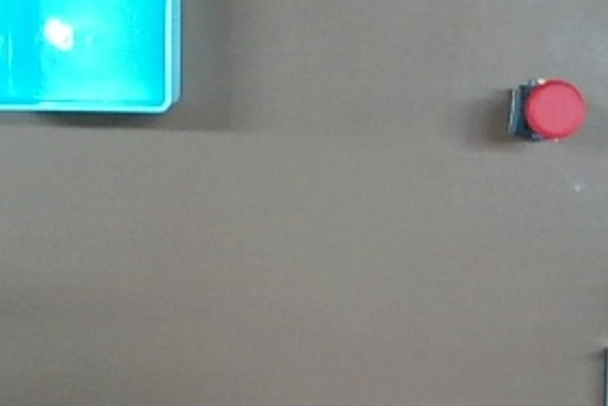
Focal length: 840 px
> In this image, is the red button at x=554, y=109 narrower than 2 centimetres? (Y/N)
N
